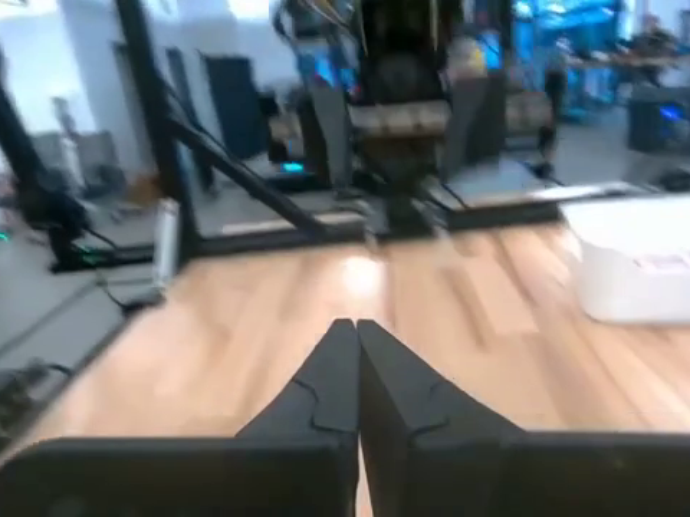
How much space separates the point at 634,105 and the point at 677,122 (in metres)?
0.369

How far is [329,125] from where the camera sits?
0.269 m

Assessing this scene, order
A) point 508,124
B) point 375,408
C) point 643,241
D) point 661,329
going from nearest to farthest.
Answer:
point 375,408 < point 508,124 < point 661,329 < point 643,241

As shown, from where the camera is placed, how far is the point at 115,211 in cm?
438.7

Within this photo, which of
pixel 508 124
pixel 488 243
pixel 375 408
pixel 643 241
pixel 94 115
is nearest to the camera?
pixel 375 408

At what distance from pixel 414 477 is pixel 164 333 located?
53.6 centimetres

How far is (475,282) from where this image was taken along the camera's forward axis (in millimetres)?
573

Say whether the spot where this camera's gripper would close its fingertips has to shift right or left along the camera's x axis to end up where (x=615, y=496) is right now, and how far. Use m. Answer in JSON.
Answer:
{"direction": "right", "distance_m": 0.019}

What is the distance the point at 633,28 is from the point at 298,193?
14.604 feet

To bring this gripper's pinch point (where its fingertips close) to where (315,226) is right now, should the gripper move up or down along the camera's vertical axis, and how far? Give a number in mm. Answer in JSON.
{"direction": "up", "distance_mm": 72}

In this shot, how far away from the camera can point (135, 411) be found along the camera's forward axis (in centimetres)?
40.8

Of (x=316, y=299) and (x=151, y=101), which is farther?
(x=151, y=101)

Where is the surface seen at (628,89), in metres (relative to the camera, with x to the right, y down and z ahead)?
(2.470, -1.476, 4.258)

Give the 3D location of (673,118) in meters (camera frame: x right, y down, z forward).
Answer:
(2.716, -1.164, 4.068)

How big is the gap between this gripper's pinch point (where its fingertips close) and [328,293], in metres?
0.485

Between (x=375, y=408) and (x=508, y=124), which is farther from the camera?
(x=508, y=124)

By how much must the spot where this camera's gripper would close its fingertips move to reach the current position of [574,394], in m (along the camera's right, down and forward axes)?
(0.172, 0.084, 0.259)

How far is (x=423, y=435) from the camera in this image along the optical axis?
0.199 ft

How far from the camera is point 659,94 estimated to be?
4.111m

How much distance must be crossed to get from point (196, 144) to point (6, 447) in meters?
0.486

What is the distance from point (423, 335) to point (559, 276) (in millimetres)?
197

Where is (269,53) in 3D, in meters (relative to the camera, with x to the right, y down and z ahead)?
(-0.792, -2.131, 4.828)

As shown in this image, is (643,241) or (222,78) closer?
(643,241)

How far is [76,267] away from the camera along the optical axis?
2.652 feet

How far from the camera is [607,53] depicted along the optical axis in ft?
14.244

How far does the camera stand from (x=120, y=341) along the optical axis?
1.771 ft

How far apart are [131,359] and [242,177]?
1.164 ft
